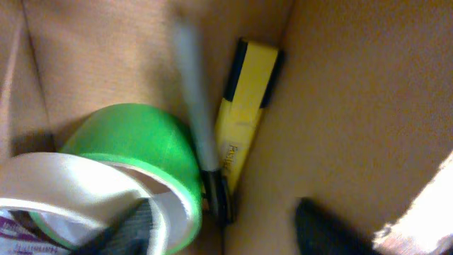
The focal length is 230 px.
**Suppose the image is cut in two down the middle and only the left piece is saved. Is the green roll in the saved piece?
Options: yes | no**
yes

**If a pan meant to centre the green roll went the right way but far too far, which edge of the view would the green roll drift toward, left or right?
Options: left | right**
right

